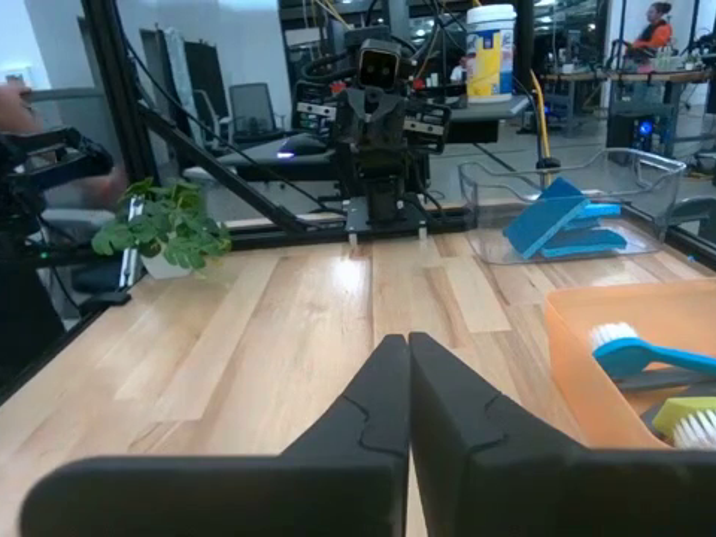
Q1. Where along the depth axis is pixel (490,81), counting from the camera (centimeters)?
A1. Estimated at 115.2 centimeters.

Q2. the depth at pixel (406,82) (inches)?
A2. The depth is 22.7 inches.

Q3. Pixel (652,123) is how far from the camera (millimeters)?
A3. Around 4516 millimeters.

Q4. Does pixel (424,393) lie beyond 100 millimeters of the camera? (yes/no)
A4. no

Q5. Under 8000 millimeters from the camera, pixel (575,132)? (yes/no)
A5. yes

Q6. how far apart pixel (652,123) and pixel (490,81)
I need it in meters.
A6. 4.274 meters or so.

